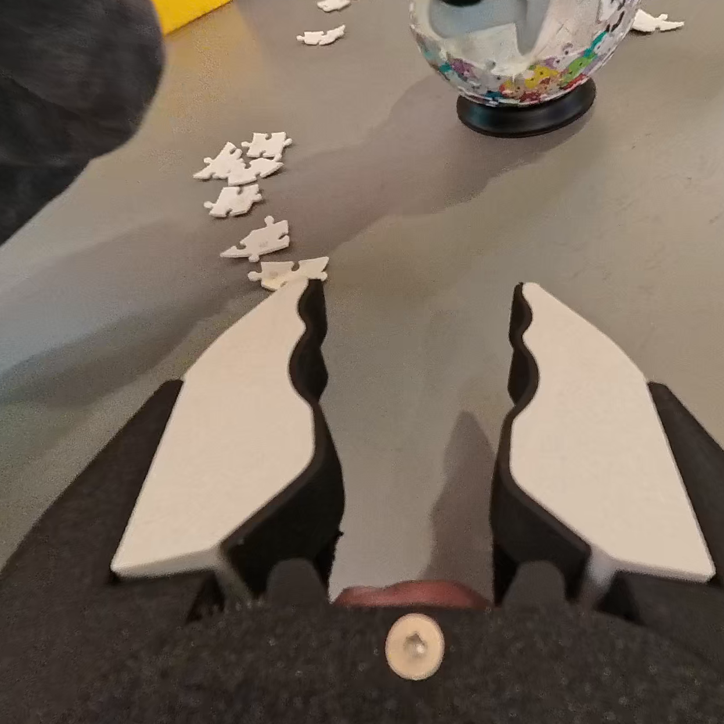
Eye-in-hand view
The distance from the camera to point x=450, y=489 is 18.0cm.
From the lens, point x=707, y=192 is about 21.1cm away.
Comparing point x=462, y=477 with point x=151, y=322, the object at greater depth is point x=151, y=322.
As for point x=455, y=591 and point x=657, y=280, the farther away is point x=657, y=280.
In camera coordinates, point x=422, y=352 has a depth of 21.4cm.
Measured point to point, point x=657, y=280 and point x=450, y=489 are 13.3cm apart.
